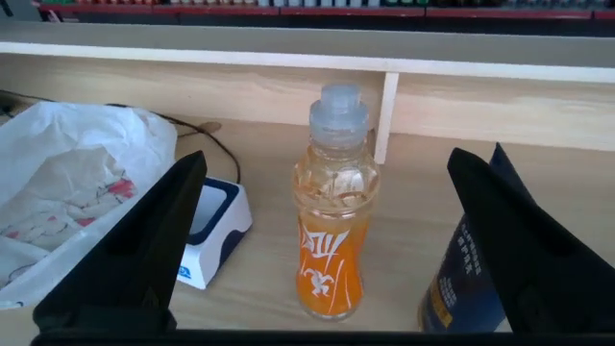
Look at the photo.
(1) Tell me the distance between the camera and the orange drink bottle.
Solution: Depth: 24.5cm.
(2) Are the camera and the white plastic shopping bag less than 80cm apart?
Solution: Yes
(3) Where in the image can you see the white scanner box?
Solution: [213, 231]
(4) Which sits in front relative to the camera, point [288, 315] or point [600, 134]?
Solution: Point [288, 315], by the look of it.
